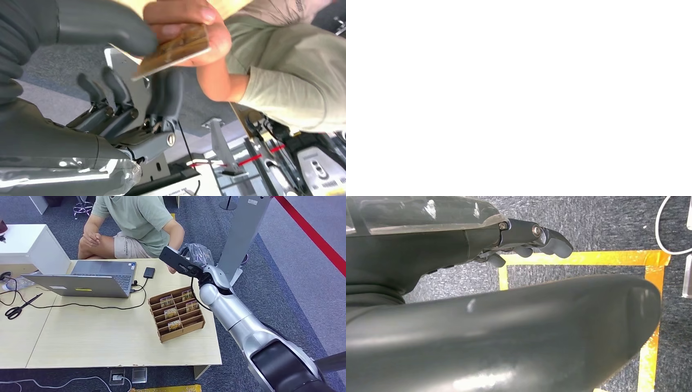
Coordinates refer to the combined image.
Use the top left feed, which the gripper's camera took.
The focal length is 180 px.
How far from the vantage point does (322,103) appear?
36.7 centimetres

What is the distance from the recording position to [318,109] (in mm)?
369

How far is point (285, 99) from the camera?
367mm

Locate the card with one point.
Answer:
[173, 50]

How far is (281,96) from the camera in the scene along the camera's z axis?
366 millimetres

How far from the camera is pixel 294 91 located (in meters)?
0.368
